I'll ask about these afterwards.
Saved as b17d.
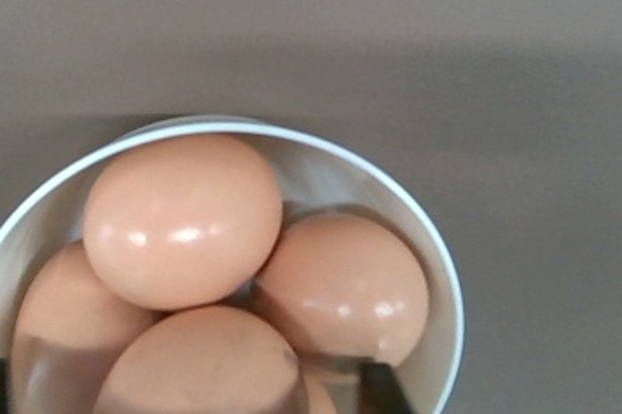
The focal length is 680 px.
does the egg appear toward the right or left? Left
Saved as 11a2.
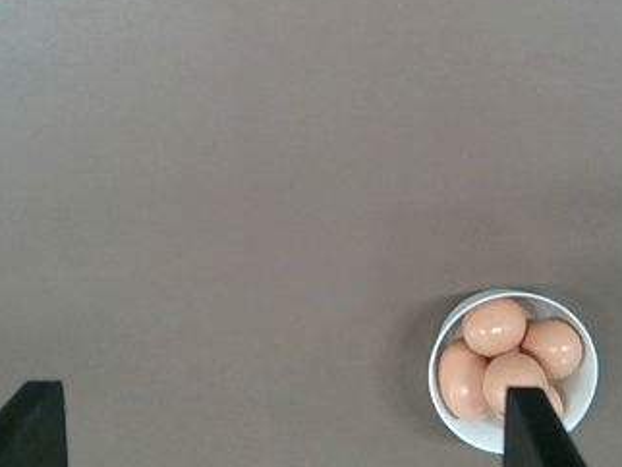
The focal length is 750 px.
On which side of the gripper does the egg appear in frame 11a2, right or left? Right
